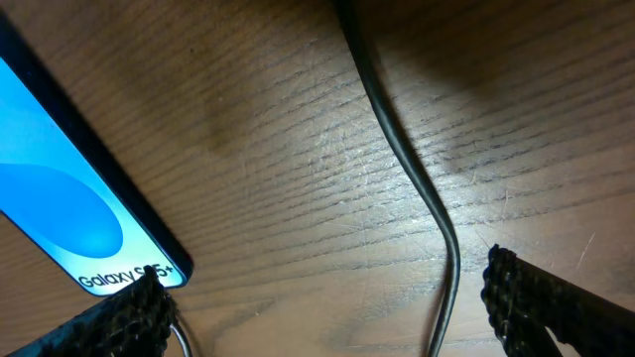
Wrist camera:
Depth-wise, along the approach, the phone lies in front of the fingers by 5.4 cm.
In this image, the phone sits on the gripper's left.
